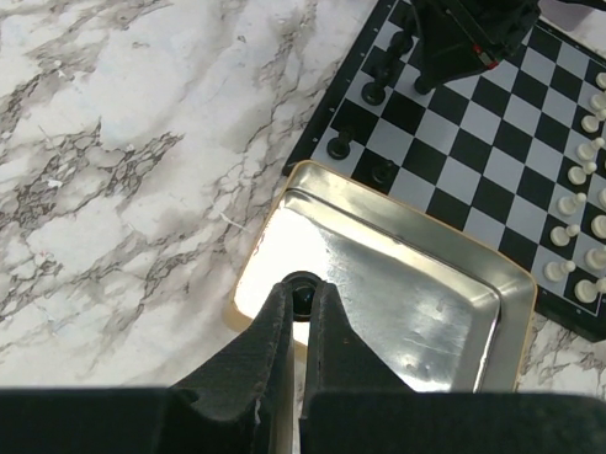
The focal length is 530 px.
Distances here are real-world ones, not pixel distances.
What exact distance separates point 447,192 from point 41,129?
0.298 metres

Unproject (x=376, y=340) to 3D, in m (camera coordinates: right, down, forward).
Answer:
(0.052, 0.080, 0.372)

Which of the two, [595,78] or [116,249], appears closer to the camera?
[116,249]

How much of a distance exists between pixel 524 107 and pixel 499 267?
169 mm

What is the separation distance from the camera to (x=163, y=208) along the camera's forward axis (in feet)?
1.229

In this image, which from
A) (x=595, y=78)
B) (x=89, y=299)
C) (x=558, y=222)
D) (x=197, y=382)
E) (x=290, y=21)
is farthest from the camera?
(x=595, y=78)

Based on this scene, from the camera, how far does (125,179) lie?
375 mm

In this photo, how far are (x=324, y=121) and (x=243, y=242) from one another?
113 millimetres

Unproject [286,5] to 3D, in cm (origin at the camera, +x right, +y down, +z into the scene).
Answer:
(-1.4, -19.1, 46.1)

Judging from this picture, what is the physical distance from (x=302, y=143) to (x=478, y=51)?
0.455ft

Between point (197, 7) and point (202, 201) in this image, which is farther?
point (197, 7)

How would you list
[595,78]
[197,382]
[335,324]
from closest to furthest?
[197,382]
[335,324]
[595,78]

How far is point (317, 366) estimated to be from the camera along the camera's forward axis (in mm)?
87

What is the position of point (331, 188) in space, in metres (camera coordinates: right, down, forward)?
(0.021, -0.027, 0.376)

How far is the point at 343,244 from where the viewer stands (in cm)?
39.2

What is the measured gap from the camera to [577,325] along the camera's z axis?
402mm

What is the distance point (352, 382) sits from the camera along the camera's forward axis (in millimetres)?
80

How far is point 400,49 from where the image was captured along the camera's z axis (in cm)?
40.9

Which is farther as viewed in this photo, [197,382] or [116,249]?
[116,249]

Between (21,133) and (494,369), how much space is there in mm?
364

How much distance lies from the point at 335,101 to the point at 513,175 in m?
0.159

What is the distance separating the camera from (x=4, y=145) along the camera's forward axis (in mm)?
365

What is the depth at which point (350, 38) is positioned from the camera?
1.523ft
